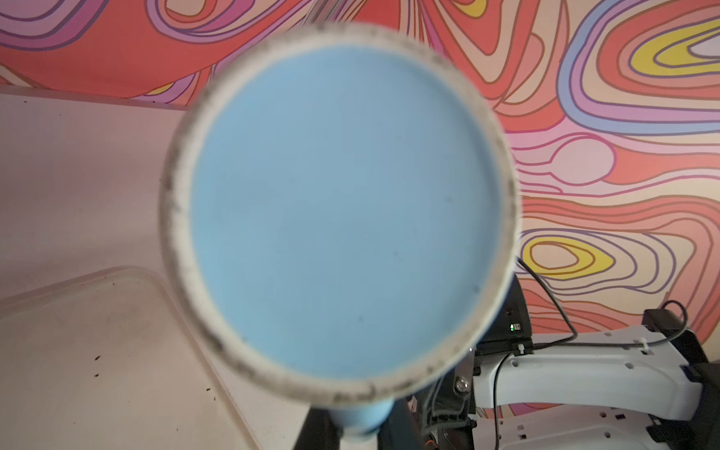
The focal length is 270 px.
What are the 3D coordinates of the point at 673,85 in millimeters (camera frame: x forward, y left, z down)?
(442, -498, -207)

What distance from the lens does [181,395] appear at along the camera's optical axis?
0.30 meters

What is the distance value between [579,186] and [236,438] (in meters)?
0.66

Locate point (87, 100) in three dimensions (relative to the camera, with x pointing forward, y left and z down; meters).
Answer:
(0.421, 0.425, -0.182)

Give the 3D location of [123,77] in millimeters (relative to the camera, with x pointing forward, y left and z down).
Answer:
(463, 405, -236)

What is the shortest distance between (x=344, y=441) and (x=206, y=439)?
33.1 centimetres

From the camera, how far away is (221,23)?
20.03 inches

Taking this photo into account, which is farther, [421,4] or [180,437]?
[421,4]

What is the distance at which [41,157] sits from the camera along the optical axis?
33.2cm

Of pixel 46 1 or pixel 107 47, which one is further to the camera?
pixel 107 47

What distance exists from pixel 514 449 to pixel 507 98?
0.53m

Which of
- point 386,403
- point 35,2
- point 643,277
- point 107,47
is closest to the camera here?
point 386,403

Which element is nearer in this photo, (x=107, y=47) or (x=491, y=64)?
(x=107, y=47)

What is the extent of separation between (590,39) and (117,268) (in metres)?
0.77

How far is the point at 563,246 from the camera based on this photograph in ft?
1.83

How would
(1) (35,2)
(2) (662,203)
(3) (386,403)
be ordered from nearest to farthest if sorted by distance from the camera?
(3) (386,403) → (1) (35,2) → (2) (662,203)

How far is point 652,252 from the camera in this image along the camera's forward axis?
0.51 m

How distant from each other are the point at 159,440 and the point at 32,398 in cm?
10.8

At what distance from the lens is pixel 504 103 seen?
0.54m

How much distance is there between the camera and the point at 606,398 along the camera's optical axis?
0.27 m

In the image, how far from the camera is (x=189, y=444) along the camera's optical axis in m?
0.28

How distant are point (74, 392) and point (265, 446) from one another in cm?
20.0

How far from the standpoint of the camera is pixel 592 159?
0.51 m
